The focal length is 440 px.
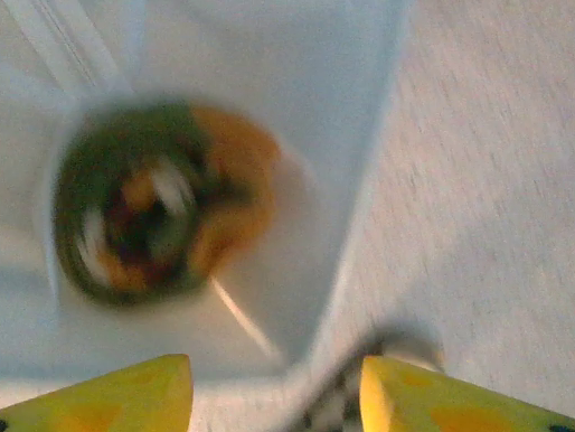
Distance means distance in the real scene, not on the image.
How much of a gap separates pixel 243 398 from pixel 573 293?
1.070 feet

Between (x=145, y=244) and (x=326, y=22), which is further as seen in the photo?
(x=326, y=22)

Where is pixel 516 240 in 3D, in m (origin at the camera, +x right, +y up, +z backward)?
(0.184, -0.019, -0.356)

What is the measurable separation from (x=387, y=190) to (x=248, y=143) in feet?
0.557

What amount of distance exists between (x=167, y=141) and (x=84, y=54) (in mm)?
104

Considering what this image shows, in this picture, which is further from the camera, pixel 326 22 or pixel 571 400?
pixel 571 400

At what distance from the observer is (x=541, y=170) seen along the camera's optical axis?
0.360 metres

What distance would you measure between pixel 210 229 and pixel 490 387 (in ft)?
1.089

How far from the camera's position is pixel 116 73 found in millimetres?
200

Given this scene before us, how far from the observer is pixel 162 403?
71 mm

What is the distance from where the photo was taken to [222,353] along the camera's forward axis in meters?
0.245

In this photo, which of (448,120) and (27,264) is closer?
(27,264)

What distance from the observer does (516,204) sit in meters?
0.350

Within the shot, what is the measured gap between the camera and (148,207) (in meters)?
0.122

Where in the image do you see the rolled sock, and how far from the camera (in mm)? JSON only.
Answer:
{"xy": [165, 204], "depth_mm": 124}

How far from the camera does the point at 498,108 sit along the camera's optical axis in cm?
32.7

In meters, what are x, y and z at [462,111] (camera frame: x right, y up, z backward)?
(0.123, 0.073, -0.310)

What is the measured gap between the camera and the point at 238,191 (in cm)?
13.5
